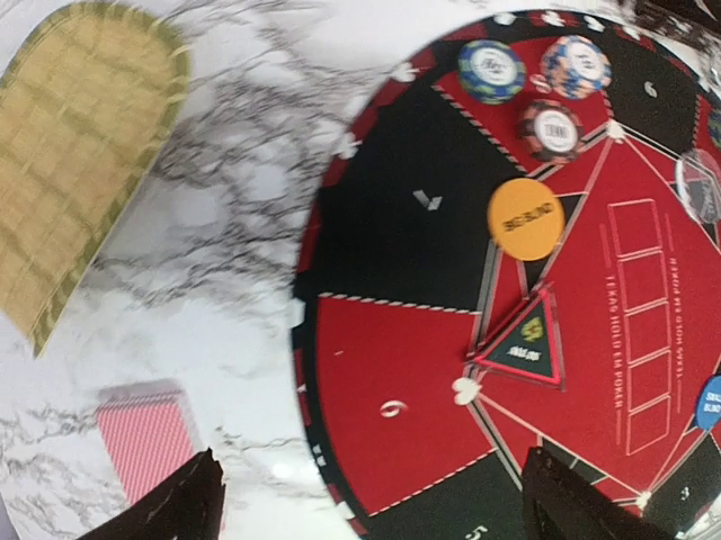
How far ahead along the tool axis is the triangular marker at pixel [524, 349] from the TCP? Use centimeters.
10.8 cm.

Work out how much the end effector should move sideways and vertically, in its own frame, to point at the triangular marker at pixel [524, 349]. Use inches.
The alignment correction needed for the triangular marker at pixel [524, 349] in the end effector's frame is 3.5 in to the right and 1.4 in down.

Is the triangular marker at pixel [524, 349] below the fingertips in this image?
No.

